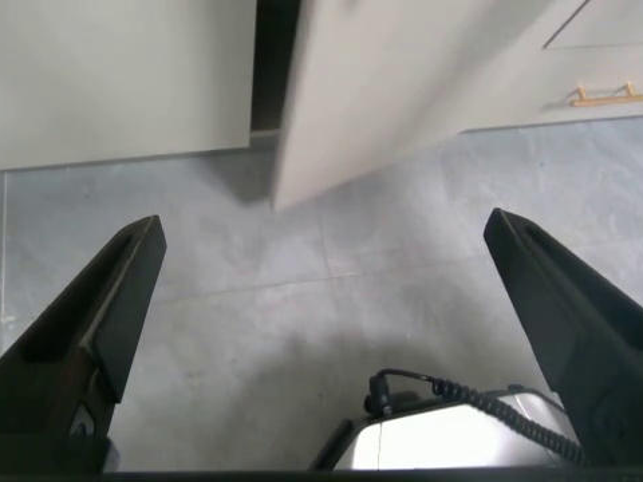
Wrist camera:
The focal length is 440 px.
The spot at pixel (350, 414) appears at a camera distance of 0.727 m.
The range from the camera to the spot at pixel (56, 224) is 0.697 m.
In this image, the depth of the spot at pixel (273, 371) is roughly 0.717 m.
The image puts the spot at pixel (3, 303) at a depth of 0.640 m.
By my estimate, the spot at pixel (576, 146) is 0.993 m from the camera.
The scene depth at the spot at pixel (12, 319) is 0.635 m.
The spot at pixel (208, 118) lies at roughly 0.619 m from the camera.
